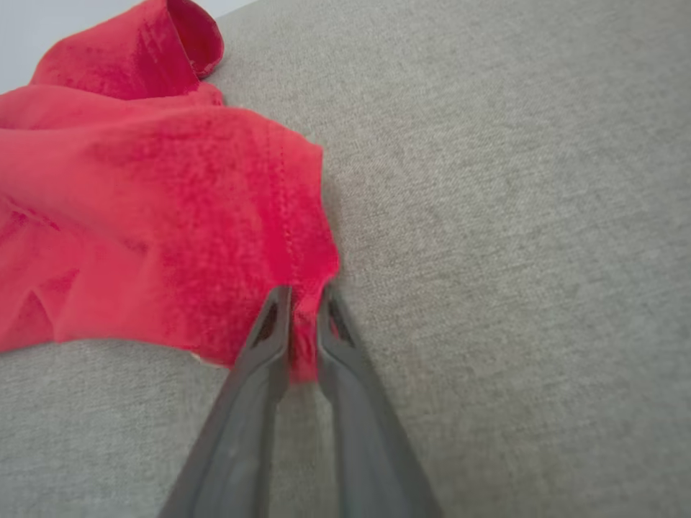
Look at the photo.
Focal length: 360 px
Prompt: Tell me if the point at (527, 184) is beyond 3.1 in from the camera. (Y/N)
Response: Y

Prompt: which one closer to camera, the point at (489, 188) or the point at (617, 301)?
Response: point at (617, 301)

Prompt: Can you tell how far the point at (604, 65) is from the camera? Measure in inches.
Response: 5.1

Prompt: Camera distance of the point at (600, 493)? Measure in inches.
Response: 2.8

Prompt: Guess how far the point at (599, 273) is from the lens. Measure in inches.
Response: 3.7

